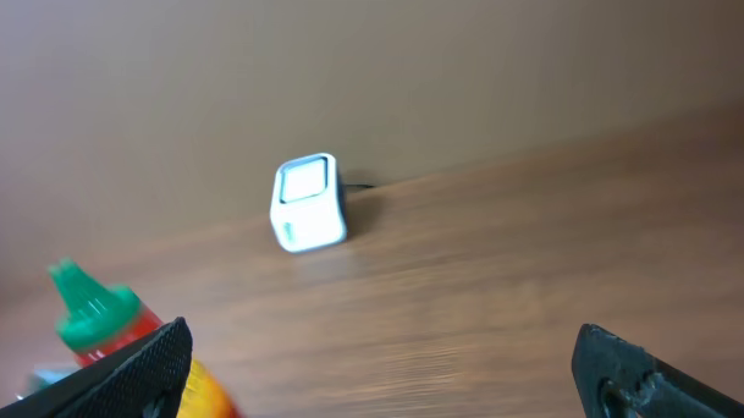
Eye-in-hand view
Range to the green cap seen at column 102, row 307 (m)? Roughly 0.216 m.
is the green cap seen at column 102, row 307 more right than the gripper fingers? No.
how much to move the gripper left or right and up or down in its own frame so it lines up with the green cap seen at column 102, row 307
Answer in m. Left 0.155 m / down 0.074 m.
